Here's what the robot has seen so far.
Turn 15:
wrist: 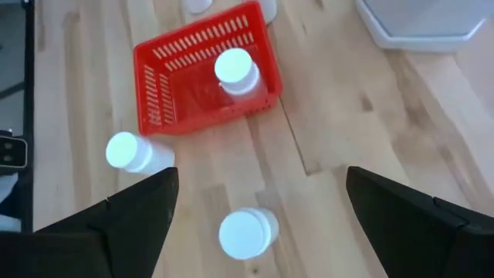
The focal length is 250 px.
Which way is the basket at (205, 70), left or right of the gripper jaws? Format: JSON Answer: {"value": "left"}
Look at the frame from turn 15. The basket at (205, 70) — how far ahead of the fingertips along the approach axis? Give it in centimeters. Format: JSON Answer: {"value_cm": 23.6}
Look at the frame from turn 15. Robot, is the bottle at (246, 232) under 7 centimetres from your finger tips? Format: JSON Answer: {"value": false}
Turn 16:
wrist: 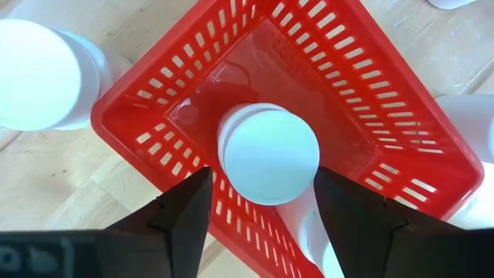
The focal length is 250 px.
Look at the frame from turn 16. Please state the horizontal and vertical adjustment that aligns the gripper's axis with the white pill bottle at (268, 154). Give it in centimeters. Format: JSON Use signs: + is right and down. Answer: {"right_cm": -0.1, "down_cm": -1.6}
